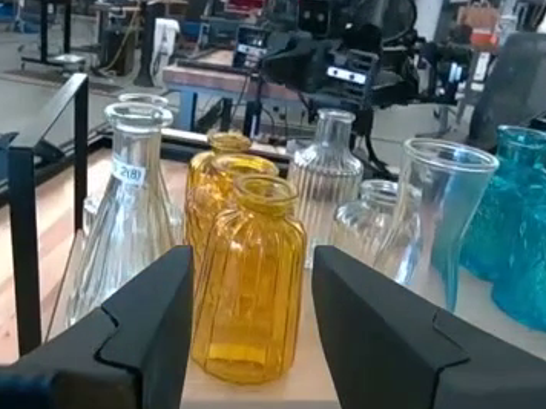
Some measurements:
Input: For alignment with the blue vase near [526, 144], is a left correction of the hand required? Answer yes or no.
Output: No
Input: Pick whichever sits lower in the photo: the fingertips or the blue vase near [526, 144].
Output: The fingertips
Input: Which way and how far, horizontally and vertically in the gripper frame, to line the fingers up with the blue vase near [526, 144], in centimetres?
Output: 25.0cm right; 5.6cm down
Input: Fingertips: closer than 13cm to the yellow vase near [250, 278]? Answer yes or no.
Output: No
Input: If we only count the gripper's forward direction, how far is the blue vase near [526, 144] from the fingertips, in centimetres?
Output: Around 30.2cm
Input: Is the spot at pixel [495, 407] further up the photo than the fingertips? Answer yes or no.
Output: No
